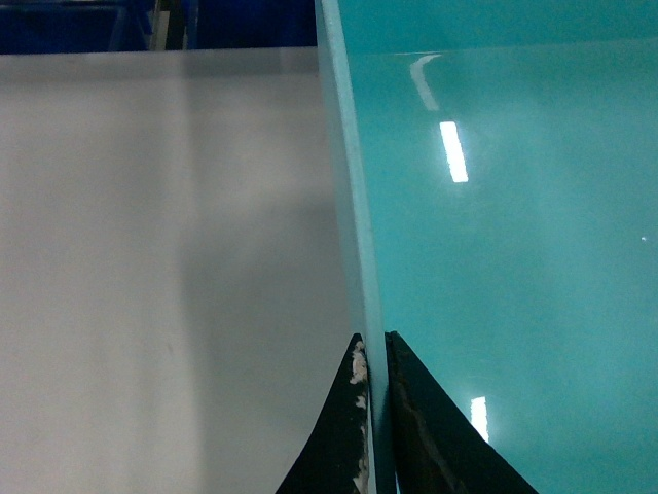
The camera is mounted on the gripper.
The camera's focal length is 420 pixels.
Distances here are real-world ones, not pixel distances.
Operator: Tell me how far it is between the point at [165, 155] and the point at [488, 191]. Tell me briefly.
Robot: About 23.6 centimetres.
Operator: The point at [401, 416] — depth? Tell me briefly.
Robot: Estimated at 7.8 centimetres.
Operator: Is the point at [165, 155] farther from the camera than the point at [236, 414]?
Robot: Yes
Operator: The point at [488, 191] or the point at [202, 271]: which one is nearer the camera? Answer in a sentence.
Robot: It looks like the point at [488, 191] is nearer.
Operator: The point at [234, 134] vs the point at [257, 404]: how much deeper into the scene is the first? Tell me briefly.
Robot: Close to 7.9 centimetres.
